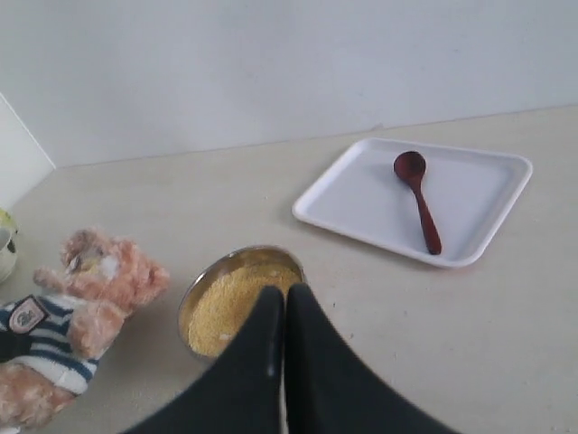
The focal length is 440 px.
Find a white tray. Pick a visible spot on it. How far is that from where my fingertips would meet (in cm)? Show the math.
Where the fingertips would meet: pixel (285, 316), depth ≈ 12.0 cm
White tray: pixel (358, 199), depth ≈ 60.8 cm
Ahead = object depth - fingertip depth = 60.8 - 12.0 = 48.8 cm
Right of the fingertips ≈ 9.8 cm
Down from the fingertips ≈ -3.0 cm
Total distance = sqrt(ahead^2 + right^2 + down^2) = sqrt(48.8^2 + 9.8^2 + (-3.0)^2) = 49.9 cm
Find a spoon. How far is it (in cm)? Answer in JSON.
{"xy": [410, 163], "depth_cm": 60.6}
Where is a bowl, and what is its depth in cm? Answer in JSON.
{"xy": [254, 255], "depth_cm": 50.1}
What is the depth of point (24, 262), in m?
0.784
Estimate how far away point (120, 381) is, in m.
0.504
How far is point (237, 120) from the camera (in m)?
0.807
